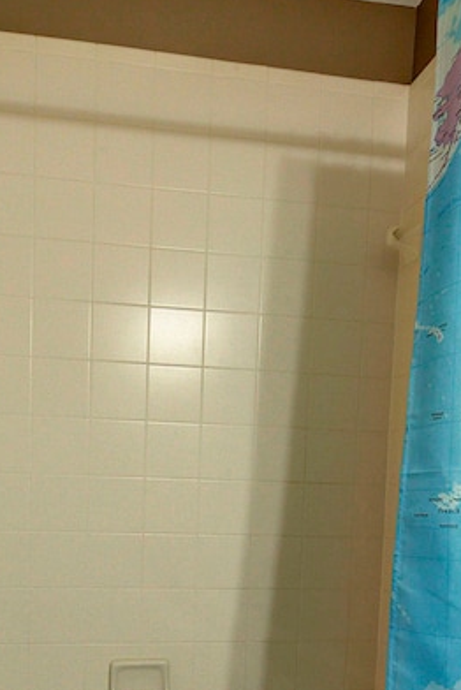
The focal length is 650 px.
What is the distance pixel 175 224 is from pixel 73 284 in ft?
1.05

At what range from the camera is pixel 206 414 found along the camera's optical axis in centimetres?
181

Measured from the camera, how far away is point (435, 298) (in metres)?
1.11

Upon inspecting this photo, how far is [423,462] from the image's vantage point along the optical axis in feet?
3.45

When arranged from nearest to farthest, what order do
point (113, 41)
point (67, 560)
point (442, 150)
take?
point (442, 150) → point (67, 560) → point (113, 41)

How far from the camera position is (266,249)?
195 cm

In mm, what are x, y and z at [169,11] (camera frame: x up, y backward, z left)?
(832, -2014, 184)

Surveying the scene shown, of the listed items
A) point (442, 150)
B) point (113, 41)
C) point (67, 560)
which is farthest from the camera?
point (113, 41)

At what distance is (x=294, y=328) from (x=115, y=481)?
66 cm

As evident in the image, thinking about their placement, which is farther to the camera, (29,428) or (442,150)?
(29,428)

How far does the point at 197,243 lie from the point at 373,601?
114cm

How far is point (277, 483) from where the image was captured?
6.01ft

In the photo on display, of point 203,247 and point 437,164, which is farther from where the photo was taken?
point 203,247

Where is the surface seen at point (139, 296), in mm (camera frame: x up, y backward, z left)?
(106, -1818, 251)

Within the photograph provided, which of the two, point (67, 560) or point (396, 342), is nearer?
point (67, 560)

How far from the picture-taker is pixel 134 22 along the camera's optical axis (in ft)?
6.49

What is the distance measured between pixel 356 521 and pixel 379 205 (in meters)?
0.90

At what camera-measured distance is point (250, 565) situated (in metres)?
1.77

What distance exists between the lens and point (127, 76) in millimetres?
1943

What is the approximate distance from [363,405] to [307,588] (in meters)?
0.55

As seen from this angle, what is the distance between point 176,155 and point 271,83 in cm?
34

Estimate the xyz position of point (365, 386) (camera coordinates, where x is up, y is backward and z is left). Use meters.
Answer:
(-0.15, -1.97, -0.38)

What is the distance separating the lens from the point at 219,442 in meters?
1.80
